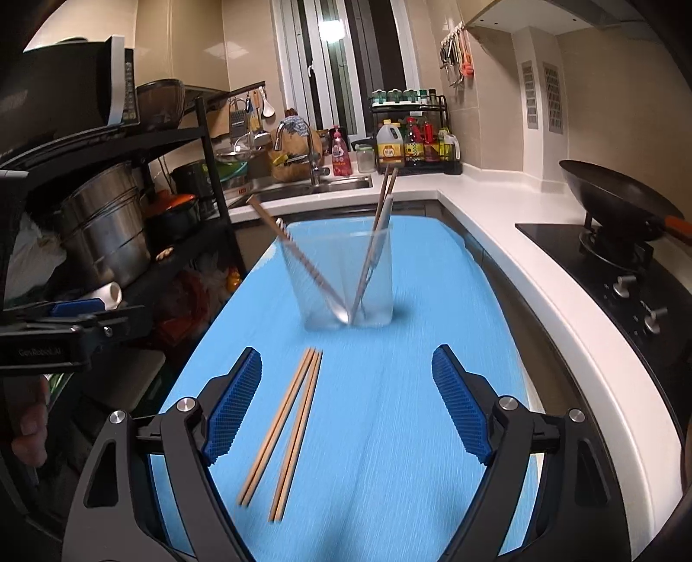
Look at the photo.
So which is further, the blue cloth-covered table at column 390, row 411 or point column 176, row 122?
Point column 176, row 122
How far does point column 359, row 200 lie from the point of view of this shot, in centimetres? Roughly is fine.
92 cm
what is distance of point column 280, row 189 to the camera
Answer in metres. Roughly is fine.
1.35 m
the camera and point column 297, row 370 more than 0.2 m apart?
Yes
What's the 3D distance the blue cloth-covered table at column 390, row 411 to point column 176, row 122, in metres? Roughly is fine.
0.98 m
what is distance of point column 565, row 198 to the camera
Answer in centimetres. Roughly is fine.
73 cm
